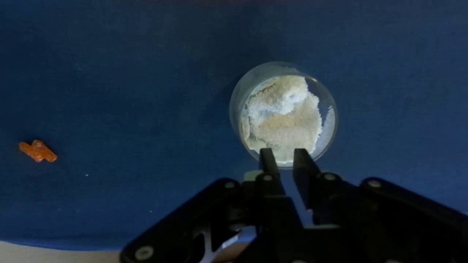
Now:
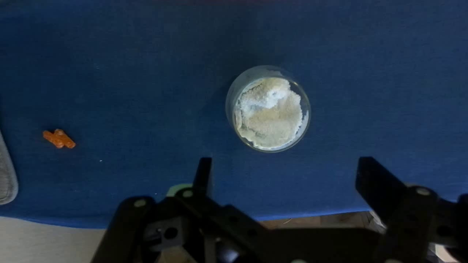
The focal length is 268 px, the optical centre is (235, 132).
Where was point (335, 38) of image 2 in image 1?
[359, 29]
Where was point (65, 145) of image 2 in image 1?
[44, 158]
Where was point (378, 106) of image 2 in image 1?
[409, 109]
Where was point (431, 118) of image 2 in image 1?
out of view
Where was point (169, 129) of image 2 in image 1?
[164, 138]
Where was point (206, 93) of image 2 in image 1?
[206, 96]
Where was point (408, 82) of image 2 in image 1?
[445, 80]
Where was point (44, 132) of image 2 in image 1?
[21, 144]
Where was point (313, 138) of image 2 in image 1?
[332, 146]
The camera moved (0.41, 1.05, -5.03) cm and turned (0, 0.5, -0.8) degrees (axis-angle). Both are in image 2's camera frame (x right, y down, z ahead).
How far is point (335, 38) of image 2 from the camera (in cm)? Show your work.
In image 1: (359, 29)
Lens distortion: small
With the camera's turn undone = (359, 29) rotated by (0, -0.5, 0.8) degrees = (358, 31)
Disparity in x = 358 - 335 = 23 px
Pixels from centre = 358 - 235 = 123 px
Depth = (focal length · move right - pixels from centre · move ahead) / disparity = (268 · 0.41 - 123 · (-5.03)) / 23 = (109.88 - (-618.69)) / 23 = 728.57 / 23 = 31.7 cm
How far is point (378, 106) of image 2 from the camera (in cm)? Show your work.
In image 1: (409, 109)
Lens distortion: small
With the camera's turn undone = (409, 109) rotated by (0, -0.5, 0.8) degrees = (406, 112)
Disparity in x = 406 - 378 = 28 px
Pixels from centre = 406 - 235 = 171 px
Depth = (focal length · move right - pixels from centre · move ahead) / disparity = (268 · 0.41 - 171 · (-5.03)) / 28 = (109.88 - (-860.13)) / 28 = 970.01 / 28 = 34.6 cm
